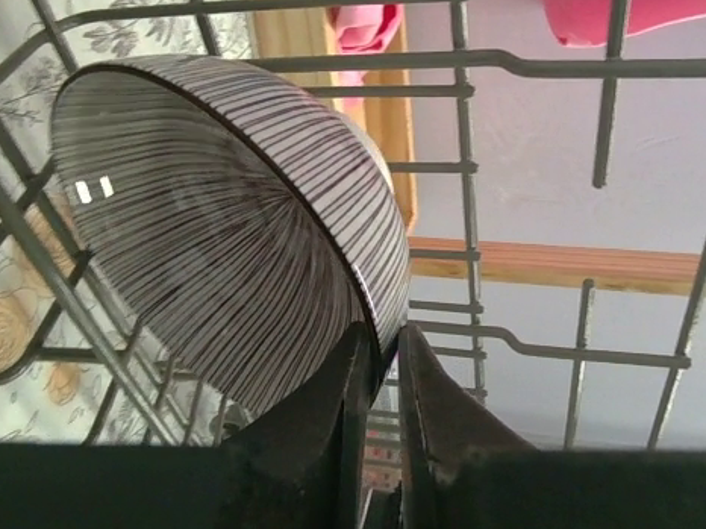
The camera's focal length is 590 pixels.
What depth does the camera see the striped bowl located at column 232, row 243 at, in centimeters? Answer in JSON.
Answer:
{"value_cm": 20.5}
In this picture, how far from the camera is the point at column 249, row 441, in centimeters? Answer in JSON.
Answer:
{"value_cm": 7.5}
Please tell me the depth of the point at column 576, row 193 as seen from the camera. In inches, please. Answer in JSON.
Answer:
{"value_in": 26.4}
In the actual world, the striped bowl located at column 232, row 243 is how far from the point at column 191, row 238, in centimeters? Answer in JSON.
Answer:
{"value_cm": 1.4}
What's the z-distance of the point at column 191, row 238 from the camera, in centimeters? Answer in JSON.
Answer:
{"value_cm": 20.4}
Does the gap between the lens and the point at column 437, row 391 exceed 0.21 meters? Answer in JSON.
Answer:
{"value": false}
